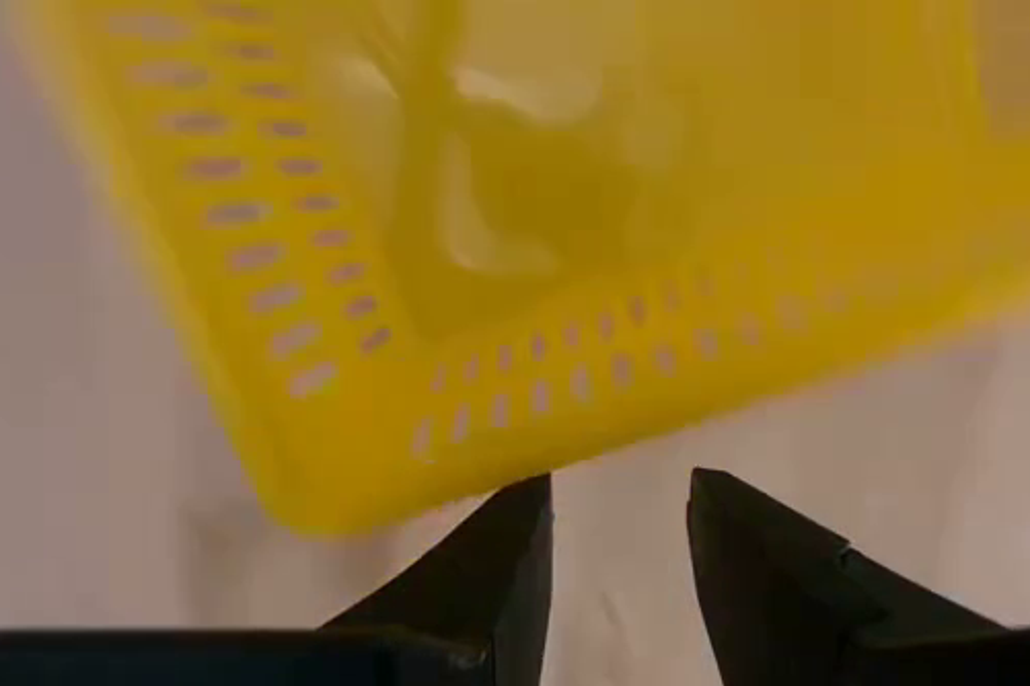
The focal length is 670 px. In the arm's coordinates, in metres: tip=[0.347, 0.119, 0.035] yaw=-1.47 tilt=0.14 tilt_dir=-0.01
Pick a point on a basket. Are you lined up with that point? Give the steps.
Basket: pixel (535, 224)
Spot straight below the gripper: (608, 411)
Gap right in the image: about -0.017 m
Gap up in the image: about 0.042 m
Image right, in the arm's axes = (cos(yaw), sin(yaw)) = (cos(-1.47), sin(-1.47)) = (0.101, -0.995)
Image up, in the arm's axes = (-sin(yaw), cos(yaw)) = (0.995, 0.101)
Move = gap right * image right + gap up * image up = -0.017 * (0.101, -0.995) + 0.042 * (0.995, 0.101) = (0.040, 0.021) m
New position = tip + move = (0.347, 0.119) + (0.040, 0.021) = (0.387, 0.140) m
Distance to move = sqrt(0.040^2 + 0.021^2) = 0.045 m
Lined up (within 0.02 m)? 0.045 >= 0.02, so no
